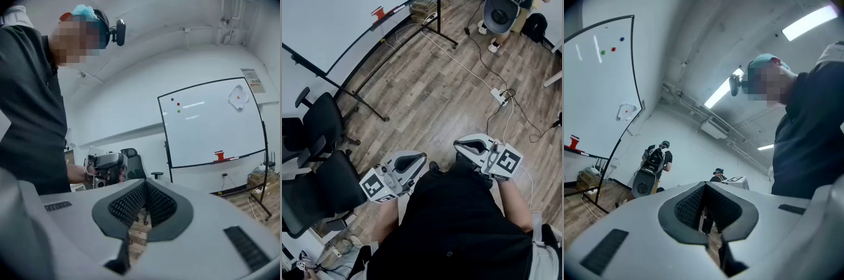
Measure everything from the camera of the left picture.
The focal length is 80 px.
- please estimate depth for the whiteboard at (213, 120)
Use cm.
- 68.1cm.
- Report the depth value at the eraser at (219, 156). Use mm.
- 656mm.
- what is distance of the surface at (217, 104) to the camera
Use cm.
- 64.8cm.
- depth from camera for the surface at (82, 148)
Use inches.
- 102.7in.
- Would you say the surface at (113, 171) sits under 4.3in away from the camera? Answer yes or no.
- No.
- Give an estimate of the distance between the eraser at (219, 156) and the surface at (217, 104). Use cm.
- 56.5cm.
